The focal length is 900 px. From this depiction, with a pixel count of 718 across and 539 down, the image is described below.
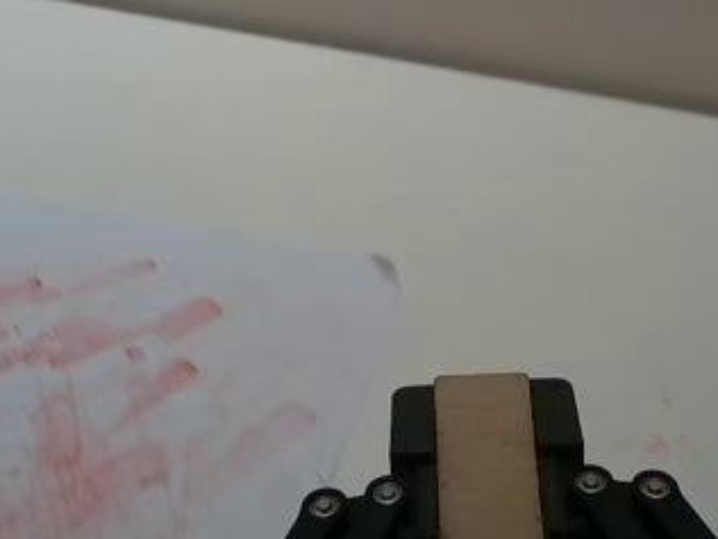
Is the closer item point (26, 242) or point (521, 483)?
point (521, 483)

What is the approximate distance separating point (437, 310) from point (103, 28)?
0.790 feet

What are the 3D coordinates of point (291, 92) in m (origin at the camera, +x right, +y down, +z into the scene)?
(-0.030, -0.081, 0.406)

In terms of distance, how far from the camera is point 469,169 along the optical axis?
0.37 metres

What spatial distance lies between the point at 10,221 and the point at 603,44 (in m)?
0.26

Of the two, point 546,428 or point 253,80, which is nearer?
point 546,428

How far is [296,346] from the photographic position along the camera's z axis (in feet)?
0.99

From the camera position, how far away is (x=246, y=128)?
1.267 feet

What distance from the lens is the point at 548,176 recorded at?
36.2 cm

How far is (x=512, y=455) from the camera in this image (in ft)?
0.49

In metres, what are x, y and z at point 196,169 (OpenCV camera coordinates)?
(-0.065, -0.041, 0.368)

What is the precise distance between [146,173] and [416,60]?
14.3 cm

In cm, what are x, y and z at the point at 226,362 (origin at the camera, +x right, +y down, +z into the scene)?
(-4.2, 2.9, 30.0)

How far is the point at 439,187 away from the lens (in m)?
0.36

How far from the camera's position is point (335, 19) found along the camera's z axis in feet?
1.41

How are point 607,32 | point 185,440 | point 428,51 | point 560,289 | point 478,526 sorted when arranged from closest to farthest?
point 478,526 < point 185,440 < point 560,289 < point 607,32 < point 428,51

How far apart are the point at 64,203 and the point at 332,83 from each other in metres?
0.13

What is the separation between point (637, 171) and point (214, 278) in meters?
0.18

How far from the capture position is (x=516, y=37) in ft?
1.33

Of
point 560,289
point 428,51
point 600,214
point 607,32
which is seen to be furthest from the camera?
point 428,51

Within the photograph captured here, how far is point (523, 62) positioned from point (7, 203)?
23.0 cm

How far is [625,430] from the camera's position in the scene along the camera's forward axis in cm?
27.7

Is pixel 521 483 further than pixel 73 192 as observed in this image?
No
